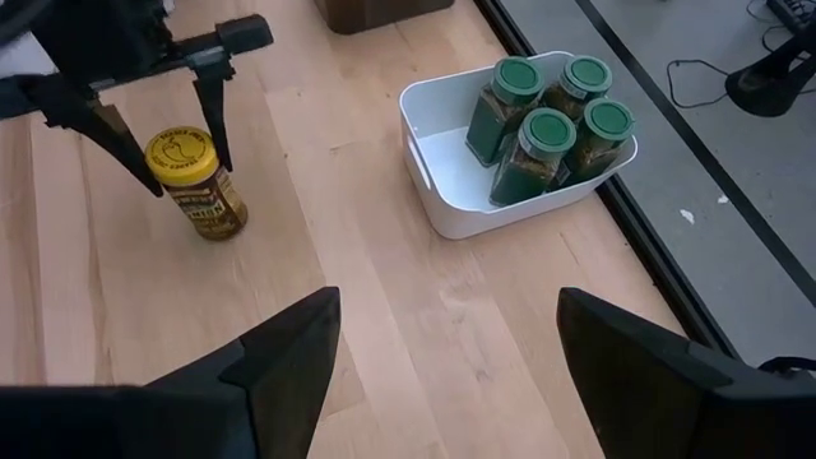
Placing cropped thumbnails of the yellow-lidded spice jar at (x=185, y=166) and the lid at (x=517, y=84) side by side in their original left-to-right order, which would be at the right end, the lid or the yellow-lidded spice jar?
the lid
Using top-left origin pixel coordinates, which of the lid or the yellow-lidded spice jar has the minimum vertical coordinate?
the lid
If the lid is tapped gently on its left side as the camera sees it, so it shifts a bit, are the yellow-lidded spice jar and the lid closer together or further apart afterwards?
further apart
